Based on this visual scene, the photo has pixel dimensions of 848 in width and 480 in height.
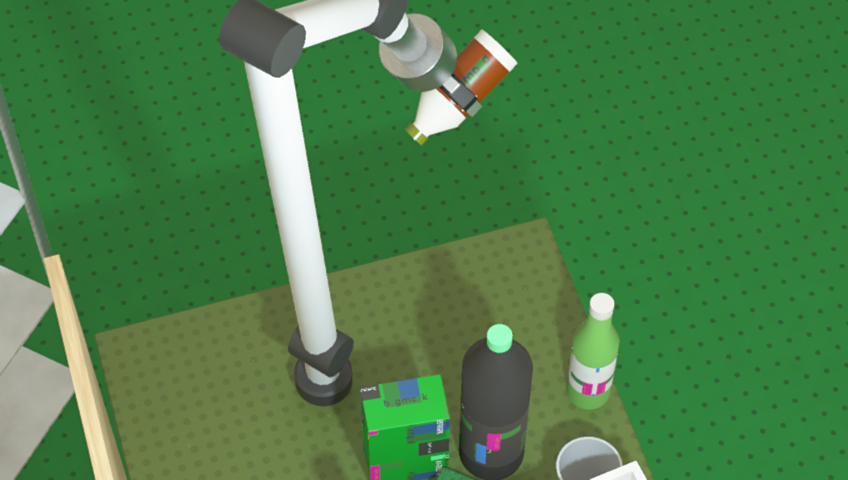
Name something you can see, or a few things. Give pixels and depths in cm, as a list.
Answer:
- box (405, 429): 235.9 cm

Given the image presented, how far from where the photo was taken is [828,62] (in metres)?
3.755

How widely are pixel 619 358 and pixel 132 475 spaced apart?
1.165 metres

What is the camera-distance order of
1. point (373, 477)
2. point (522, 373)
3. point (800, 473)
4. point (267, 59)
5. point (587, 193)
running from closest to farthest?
point (267, 59), point (522, 373), point (373, 477), point (800, 473), point (587, 193)

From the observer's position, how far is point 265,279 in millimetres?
3475

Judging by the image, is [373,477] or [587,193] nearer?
[373,477]

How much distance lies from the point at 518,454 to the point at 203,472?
1.379 feet

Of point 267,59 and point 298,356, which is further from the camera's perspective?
point 298,356

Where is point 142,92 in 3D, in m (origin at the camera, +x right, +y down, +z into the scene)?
(-0.557, -0.292, 3.710)

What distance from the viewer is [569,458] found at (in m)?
2.427

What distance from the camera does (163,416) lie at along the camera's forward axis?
2.541 m

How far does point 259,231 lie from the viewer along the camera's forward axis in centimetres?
353.3

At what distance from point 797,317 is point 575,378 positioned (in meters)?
1.055

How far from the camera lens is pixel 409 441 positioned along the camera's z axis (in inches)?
94.05

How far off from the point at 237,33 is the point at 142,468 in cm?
84.1

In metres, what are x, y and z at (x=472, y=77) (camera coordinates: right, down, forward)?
(0.063, -0.210, 2.423)

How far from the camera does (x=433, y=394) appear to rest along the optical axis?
7.787 ft

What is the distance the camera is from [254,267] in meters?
3.490
